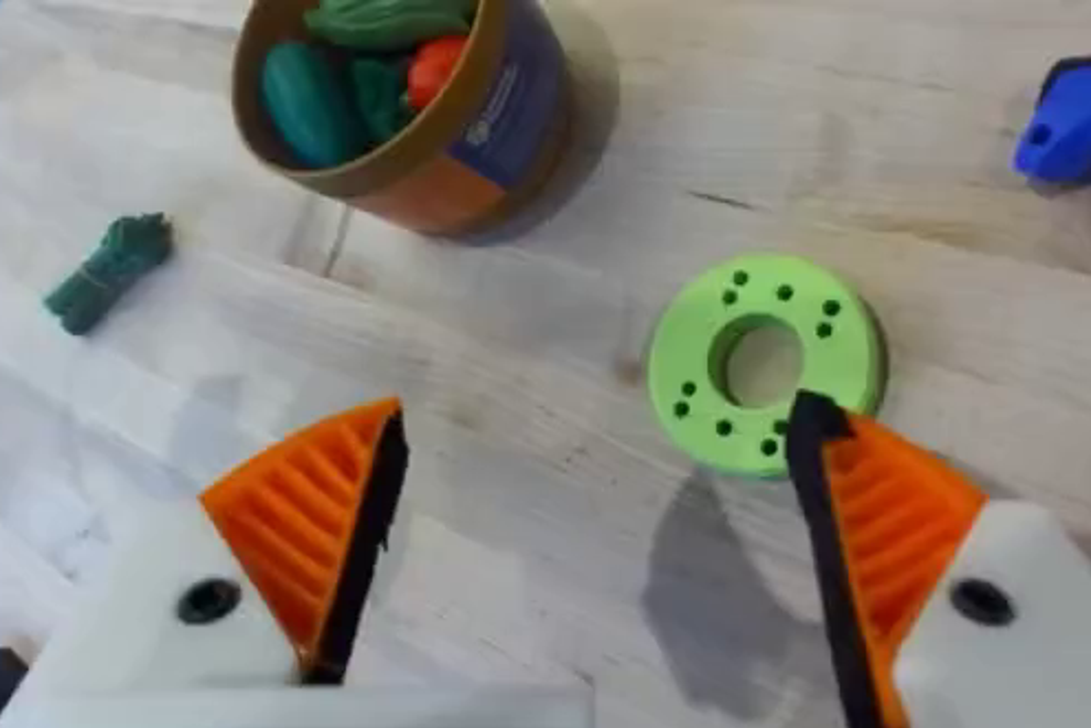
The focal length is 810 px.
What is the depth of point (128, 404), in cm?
50.8
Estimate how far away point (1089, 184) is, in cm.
28.7
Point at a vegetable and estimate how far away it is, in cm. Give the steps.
Location: (111, 272)
Opposite edges: (60, 319), (163, 216)
Size in pixels = √((163 − 60)² + (319 − 216)²) = 146 px
Physical size ≈ 9.8 cm
Distance = focal length × physical size ÷ size in pixels = 810 × 9.8 ÷ 146 = 54.4 cm
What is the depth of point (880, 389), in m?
0.30
